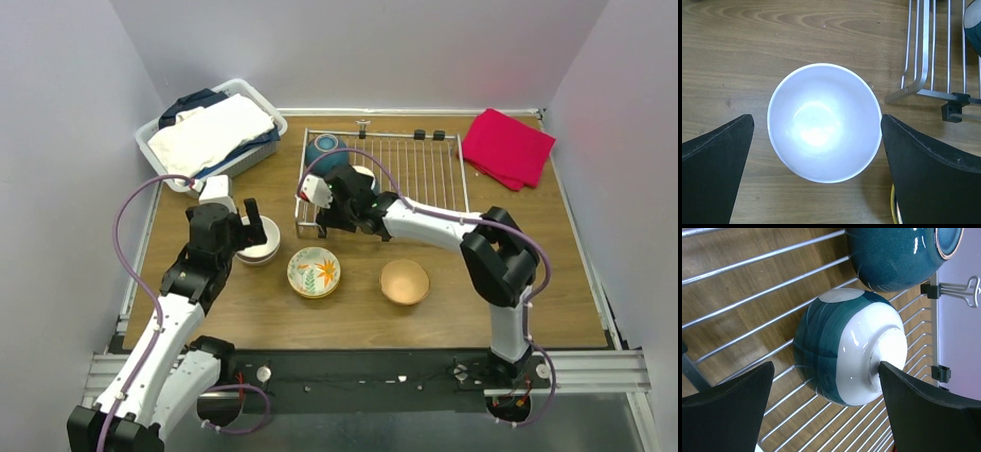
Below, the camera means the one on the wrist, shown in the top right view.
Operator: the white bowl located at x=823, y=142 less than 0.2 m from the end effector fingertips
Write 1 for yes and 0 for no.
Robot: 1
